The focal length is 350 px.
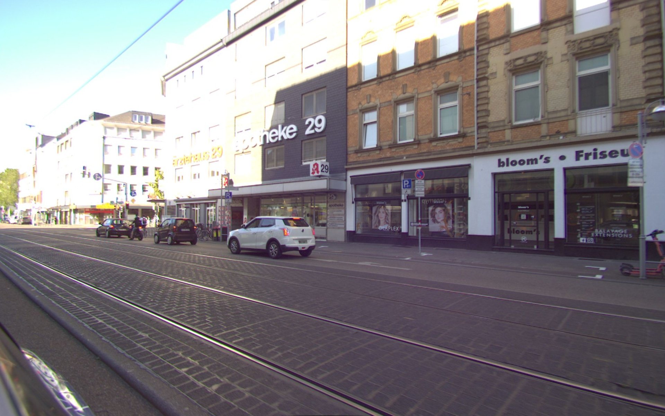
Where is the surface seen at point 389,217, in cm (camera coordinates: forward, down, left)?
(1901, 55, -343)

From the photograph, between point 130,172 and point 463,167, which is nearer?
point 463,167

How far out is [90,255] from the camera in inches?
528

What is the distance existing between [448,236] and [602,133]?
281 inches

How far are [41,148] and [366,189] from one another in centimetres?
9139

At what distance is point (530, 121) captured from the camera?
14159 mm

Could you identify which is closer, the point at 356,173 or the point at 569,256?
the point at 569,256

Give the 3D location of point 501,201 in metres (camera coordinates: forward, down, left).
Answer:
(14.90, -0.21, -7.49)

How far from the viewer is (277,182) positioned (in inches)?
966

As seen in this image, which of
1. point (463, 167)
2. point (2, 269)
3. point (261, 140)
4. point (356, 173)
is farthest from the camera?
point (261, 140)

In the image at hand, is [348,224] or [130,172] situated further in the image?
[130,172]

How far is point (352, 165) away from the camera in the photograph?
66.1ft

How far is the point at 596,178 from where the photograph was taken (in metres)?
14.9

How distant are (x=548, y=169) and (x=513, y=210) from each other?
4934 mm

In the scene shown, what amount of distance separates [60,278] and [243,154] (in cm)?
2005

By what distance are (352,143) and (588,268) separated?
12775 millimetres

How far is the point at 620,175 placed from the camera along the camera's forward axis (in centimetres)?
1398

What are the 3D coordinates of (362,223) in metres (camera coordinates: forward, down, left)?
(21.18, 1.01, -2.16)

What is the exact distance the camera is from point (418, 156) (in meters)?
17.4

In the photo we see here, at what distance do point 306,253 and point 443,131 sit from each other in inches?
354

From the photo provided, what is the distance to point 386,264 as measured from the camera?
1190 centimetres

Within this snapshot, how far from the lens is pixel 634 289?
301 inches

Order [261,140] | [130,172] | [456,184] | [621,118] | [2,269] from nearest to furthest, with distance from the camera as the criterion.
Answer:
[2,269] → [621,118] → [456,184] → [261,140] → [130,172]
